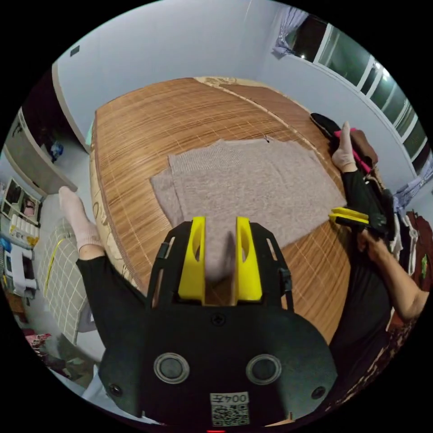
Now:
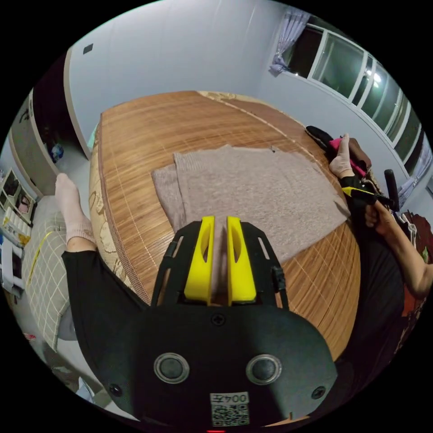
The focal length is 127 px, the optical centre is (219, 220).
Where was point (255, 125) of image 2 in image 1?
[254, 115]
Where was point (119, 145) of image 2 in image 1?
[114, 150]
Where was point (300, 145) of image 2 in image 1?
[302, 135]
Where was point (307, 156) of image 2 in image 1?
[308, 147]
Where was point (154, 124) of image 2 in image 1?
[148, 122]
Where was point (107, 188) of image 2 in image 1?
[107, 200]
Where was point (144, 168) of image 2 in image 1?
[141, 176]
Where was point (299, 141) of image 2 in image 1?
[301, 131]
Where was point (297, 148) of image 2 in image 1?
[297, 139]
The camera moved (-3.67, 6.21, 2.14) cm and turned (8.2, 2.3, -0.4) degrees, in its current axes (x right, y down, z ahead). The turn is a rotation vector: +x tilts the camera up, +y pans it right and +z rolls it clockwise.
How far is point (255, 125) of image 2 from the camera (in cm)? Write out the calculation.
Match in image 1: (254, 115)
Lens distortion: too large to triangulate
Depth by eye ≈ 59.4 cm
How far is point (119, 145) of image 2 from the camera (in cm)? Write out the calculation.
Match in image 1: (114, 150)
Lens distortion: too large to triangulate
Depth by eye ≈ 33.9 cm
